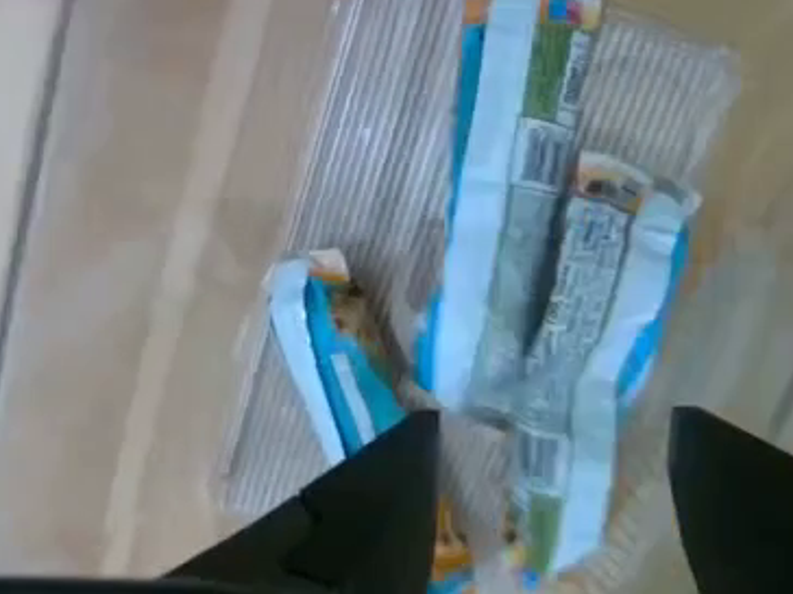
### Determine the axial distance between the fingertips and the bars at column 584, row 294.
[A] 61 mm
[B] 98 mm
[B] 98 mm

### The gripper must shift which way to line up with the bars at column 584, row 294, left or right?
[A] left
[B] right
[B] right

